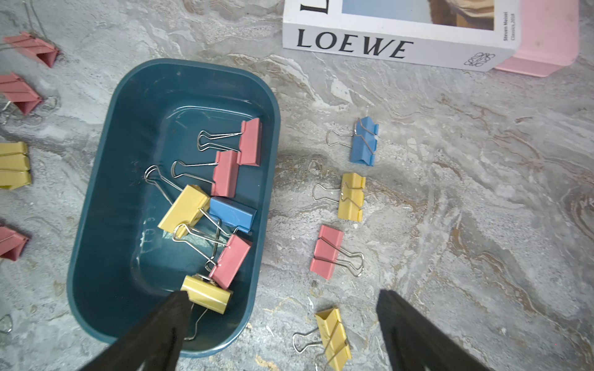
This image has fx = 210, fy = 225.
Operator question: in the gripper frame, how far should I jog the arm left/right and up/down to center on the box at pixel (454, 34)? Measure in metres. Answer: 0.193 metres to the right / 0.124 metres up
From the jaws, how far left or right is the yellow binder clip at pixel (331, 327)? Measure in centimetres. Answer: 4.8 centimetres to the right
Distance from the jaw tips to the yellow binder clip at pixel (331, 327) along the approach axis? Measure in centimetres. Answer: ~7.3 centimetres
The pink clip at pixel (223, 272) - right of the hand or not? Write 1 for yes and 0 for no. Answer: 0
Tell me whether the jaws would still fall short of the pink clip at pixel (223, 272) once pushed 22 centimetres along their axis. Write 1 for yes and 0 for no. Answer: 0
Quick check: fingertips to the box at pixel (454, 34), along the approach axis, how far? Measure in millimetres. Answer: ~223 millimetres
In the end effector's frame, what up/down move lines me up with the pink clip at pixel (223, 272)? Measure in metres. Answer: 0.095 metres down
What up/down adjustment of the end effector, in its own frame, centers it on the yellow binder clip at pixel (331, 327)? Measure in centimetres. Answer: 14.2 centimetres down
